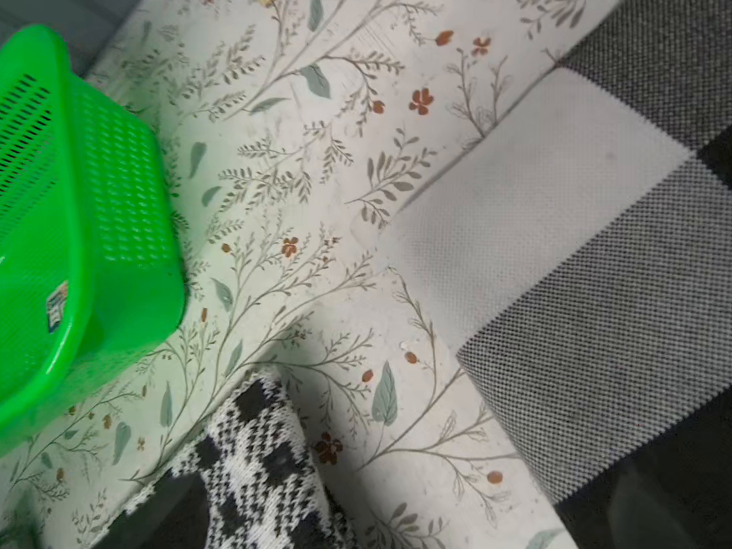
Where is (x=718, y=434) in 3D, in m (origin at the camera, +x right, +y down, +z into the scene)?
(0.139, 0.059, 0.156)

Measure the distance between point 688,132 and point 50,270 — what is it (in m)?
0.546

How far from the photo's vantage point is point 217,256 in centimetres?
36.5

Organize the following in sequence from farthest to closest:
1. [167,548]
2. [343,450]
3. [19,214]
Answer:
[19,214] → [343,450] → [167,548]

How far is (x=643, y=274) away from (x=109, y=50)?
22.30 inches

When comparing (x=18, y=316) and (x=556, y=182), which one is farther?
(x=18, y=316)

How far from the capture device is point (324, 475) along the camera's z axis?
28.1cm

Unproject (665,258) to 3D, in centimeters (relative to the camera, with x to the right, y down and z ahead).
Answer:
(13.1, -0.7, 17.3)

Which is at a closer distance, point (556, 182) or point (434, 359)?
point (556, 182)

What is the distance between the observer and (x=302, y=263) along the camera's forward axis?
1.036 feet

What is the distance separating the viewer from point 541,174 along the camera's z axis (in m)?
0.211

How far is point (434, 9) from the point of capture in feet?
0.926

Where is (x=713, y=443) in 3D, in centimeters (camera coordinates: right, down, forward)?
(13.7, 6.2, 15.7)

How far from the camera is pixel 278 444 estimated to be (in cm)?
24.3

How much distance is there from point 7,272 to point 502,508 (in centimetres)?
55.8

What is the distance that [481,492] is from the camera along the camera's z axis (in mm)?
225

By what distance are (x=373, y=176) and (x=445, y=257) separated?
8.5 centimetres

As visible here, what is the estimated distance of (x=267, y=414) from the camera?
9.88 inches

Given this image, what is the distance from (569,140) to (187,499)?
0.207 m

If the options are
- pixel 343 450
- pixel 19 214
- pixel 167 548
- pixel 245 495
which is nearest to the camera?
pixel 167 548

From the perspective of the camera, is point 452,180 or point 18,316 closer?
point 452,180

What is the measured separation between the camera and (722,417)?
156 millimetres

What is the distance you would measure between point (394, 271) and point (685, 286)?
15.6cm
